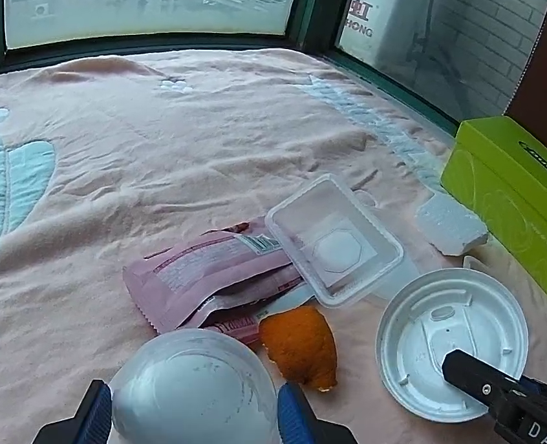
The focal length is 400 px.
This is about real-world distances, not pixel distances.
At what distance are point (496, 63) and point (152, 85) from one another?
1057 mm

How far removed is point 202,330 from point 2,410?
0.111 metres

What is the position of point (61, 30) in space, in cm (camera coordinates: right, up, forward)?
(-29.7, 30.6, 49.1)

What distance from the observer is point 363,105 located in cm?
59.9

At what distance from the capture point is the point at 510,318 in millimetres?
204

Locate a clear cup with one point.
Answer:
[196,419]

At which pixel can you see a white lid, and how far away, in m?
[452,342], 0.219 m

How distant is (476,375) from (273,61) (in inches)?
23.93

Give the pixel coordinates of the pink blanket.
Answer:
(64, 174)

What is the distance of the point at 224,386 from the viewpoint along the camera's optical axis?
0.118 metres

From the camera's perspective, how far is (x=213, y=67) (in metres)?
0.552

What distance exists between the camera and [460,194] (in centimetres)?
43.3

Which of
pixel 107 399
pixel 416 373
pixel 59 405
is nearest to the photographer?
pixel 107 399

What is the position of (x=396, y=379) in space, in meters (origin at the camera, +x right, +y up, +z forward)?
(0.073, -0.085, 0.208)

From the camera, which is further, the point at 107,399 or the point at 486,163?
the point at 486,163

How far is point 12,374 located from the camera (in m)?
0.153

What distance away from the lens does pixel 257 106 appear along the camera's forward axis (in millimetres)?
468

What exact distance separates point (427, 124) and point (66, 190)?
1.875ft

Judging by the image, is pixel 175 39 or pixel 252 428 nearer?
pixel 252 428

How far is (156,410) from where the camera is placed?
10.6 cm
